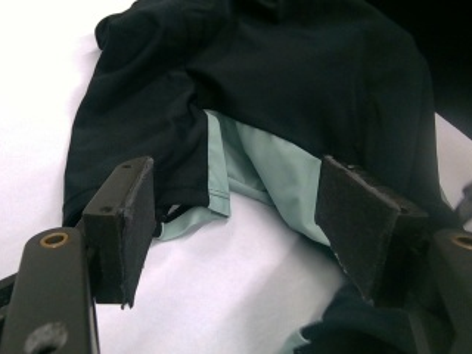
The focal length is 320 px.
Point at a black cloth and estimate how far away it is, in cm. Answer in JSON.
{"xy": [309, 68], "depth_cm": 23.0}
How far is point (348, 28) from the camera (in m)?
0.231
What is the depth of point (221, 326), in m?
0.184
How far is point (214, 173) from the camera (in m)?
0.220
